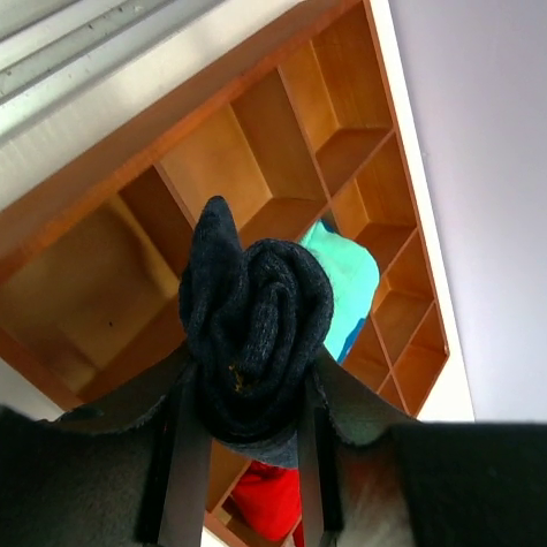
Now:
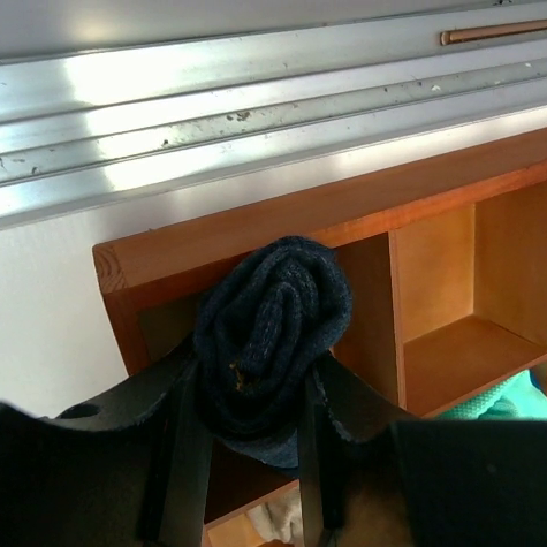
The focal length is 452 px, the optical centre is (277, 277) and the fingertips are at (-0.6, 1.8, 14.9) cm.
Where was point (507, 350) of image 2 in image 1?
[301, 213]
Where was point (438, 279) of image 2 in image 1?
[230, 181]
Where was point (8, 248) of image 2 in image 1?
out of view
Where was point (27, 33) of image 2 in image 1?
out of view
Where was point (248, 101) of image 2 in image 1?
out of view
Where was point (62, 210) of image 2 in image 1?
out of view
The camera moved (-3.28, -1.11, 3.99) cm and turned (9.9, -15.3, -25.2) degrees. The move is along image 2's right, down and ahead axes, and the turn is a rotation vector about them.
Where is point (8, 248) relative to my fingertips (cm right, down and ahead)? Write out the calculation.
In image 1: out of view, so can't triangulate
Depth by eye ≈ 14.3 cm
Right of the camera = (x - centre x) * depth / focal length = (8 - 277) * 14.3 / 452 = -8.5 cm
Down from the camera = (y - centre y) * depth / focal length = (248 - 277) * 14.3 / 452 = -0.9 cm
Offset = (right, down, depth) - fingertips = (-8.5, -0.9, 14.3) - (-0.6, 1.8, 14.9) = (-7.9, -2.7, -0.6) cm
Between the fingers? no
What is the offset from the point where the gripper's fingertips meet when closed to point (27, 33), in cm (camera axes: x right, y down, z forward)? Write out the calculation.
In image 1: out of view, so can't triangulate
Depth by eye ≈ 15.0 cm
Right of the camera = (x - centre x) * depth / focal length = (27 - 277) * 15.0 / 452 = -8.3 cm
Down from the camera = (y - centre y) * depth / focal length = (33 - 277) * 15.0 / 452 = -8.1 cm
Offset = (right, down, depth) - fingertips = (-8.3, -8.1, 15.0) - (-0.6, 1.8, 14.9) = (-7.7, -9.9, 0.1) cm
Between the fingers? no
